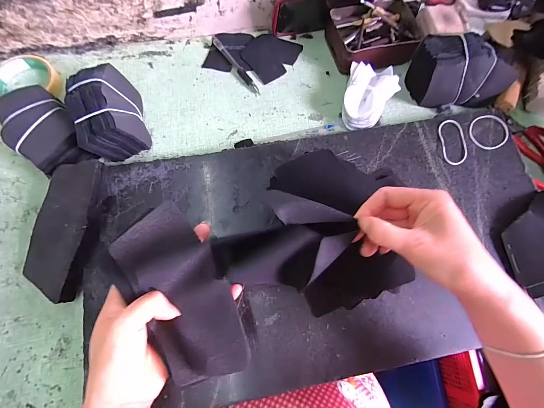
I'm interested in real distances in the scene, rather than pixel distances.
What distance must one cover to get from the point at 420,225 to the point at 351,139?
19.3 cm

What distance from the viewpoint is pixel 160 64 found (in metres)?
0.461

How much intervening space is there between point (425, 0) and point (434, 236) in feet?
1.562

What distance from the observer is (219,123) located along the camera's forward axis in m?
0.431

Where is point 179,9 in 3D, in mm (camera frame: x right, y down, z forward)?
(-142, -299, 437)

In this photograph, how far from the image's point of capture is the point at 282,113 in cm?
44.2

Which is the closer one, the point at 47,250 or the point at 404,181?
the point at 47,250

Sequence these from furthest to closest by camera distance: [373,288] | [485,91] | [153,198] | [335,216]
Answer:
[485,91] > [153,198] > [373,288] > [335,216]

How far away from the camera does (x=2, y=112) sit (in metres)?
0.370

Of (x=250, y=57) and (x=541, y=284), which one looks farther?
(x=250, y=57)

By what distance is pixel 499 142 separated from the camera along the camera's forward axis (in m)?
0.417

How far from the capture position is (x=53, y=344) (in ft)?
1.073

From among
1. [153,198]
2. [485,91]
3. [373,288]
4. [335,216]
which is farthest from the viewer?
[485,91]

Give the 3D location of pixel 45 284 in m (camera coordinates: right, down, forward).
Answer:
(-0.261, 0.092, 0.323)

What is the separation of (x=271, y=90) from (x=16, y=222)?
15.83 inches

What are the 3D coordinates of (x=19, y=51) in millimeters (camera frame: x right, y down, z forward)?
(-409, -247, 457)

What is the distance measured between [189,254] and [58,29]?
436 millimetres

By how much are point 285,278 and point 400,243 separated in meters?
0.109

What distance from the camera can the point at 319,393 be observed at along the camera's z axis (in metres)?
0.360

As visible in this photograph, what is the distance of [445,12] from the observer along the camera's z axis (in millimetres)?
444

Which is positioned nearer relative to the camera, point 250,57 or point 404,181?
point 404,181

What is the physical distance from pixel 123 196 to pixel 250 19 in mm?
352

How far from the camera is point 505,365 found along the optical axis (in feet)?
0.791
